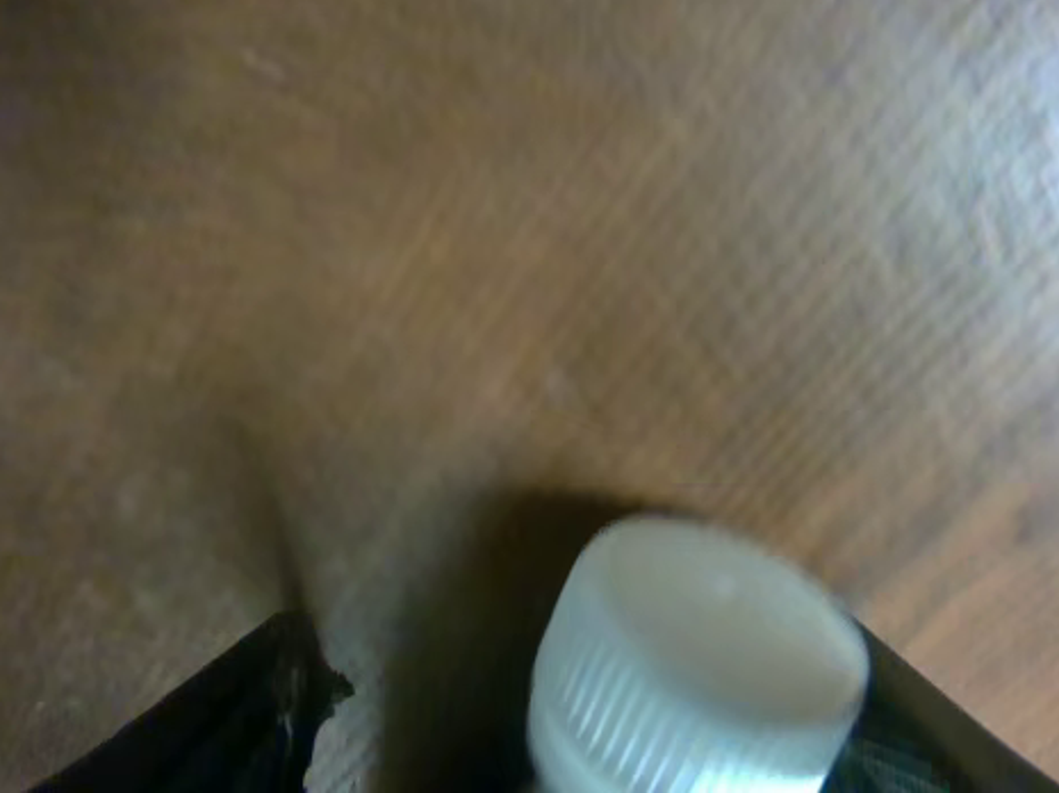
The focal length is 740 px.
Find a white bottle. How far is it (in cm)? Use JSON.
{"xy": [700, 680], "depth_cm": 7.4}
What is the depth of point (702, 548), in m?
0.087
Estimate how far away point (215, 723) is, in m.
0.069
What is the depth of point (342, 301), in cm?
8.0
